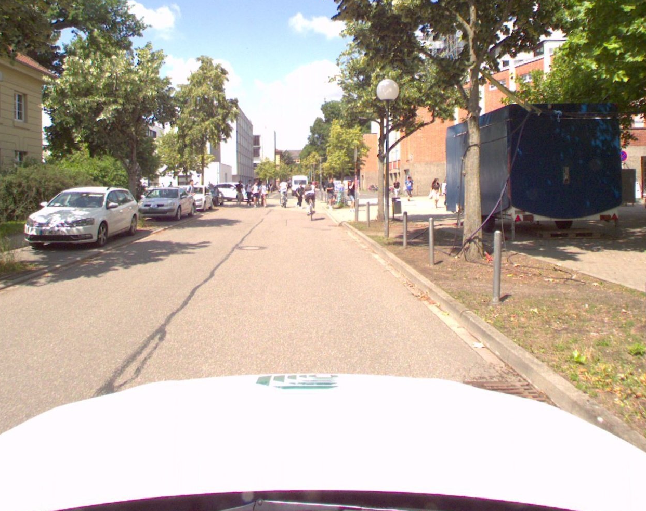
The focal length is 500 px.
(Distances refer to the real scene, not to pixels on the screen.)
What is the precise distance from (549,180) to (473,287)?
5.67 metres

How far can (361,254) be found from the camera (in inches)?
431

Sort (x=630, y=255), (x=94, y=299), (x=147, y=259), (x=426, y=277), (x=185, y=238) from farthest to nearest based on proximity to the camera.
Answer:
(x=185, y=238), (x=147, y=259), (x=630, y=255), (x=426, y=277), (x=94, y=299)

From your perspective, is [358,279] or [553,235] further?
[553,235]

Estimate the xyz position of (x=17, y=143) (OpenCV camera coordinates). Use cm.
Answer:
(-1620, -577, 2507)

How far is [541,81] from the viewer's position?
16.7m

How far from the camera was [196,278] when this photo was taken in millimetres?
8349

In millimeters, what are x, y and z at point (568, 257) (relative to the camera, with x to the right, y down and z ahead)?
(4130, -17, 8976)

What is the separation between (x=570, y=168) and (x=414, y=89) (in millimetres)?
5915

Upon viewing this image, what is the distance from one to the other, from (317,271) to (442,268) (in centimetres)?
211

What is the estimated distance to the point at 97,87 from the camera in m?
15.2

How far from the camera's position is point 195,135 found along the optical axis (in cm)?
2931

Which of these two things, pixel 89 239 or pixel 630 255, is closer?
pixel 630 255

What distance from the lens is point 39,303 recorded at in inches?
263

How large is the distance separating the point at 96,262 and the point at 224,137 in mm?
22532

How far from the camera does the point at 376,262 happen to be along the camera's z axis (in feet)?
32.5

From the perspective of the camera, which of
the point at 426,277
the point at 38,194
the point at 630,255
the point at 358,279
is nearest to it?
the point at 426,277

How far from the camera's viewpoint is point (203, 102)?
2986cm

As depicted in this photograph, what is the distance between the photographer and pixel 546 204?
37.6ft

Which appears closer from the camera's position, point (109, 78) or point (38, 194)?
point (109, 78)

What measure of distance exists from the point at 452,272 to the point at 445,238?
4.98m

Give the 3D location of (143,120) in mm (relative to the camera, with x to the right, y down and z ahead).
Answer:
(-6392, -4661, 16991)

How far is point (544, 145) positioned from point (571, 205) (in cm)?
142
